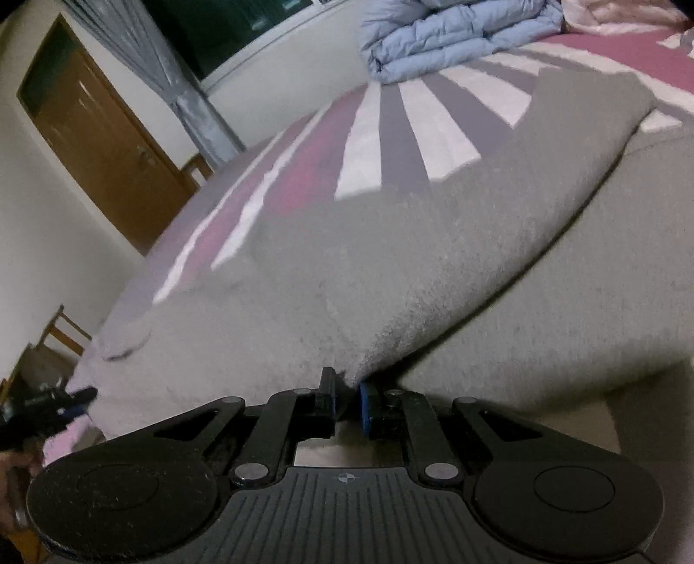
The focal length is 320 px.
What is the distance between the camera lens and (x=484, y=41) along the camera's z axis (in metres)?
0.528

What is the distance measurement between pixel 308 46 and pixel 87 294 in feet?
6.996

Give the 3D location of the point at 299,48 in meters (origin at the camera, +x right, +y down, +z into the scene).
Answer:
(-0.244, -1.268, 1.271)

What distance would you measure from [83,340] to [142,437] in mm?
2182

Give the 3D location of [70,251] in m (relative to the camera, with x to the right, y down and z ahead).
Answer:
(-1.997, -0.341, 1.681)

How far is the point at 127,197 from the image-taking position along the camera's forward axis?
72.22 inches

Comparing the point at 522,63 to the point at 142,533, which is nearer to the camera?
the point at 142,533

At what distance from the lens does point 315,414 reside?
0.091 metres

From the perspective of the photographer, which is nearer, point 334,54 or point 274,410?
point 274,410

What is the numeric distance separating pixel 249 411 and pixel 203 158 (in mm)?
1953

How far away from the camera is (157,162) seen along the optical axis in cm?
166.3

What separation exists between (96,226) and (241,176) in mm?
2013

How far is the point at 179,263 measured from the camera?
0.565 meters

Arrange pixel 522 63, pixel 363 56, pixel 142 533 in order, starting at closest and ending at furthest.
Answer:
pixel 142 533
pixel 522 63
pixel 363 56

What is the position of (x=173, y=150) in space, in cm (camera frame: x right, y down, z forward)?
(-106.3, -91.1, 163.1)

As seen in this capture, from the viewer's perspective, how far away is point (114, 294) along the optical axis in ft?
6.474

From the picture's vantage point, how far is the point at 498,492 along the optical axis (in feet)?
0.154

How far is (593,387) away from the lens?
0.296 ft

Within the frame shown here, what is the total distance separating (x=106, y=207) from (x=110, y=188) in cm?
19.8

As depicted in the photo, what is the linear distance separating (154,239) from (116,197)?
1.479ft

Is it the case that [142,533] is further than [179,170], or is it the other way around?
[179,170]

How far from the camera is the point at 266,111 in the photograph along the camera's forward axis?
151.1 cm

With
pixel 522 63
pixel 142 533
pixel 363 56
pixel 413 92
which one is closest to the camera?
pixel 142 533
